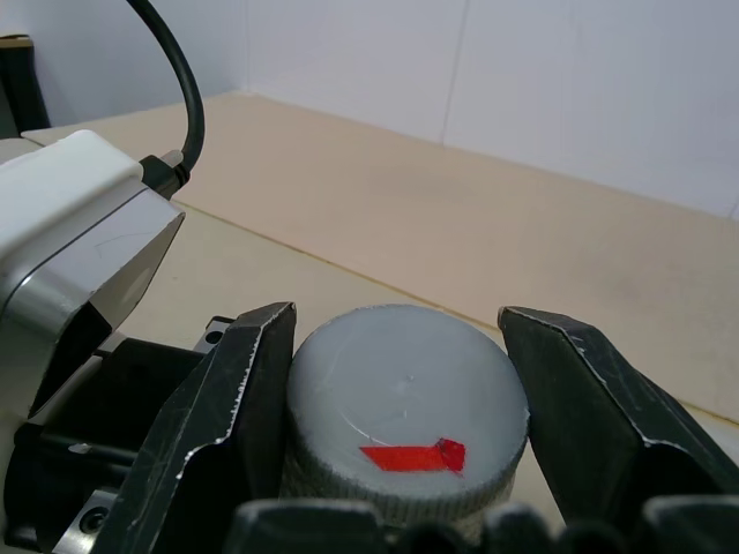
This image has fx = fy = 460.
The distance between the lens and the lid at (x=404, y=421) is 77 mm.
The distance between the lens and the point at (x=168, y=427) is 61 mm.
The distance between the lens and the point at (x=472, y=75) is 632 mm.
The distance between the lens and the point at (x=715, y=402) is 284 mm.
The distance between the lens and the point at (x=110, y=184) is 92 mm.
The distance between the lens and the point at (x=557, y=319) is 85 mm.
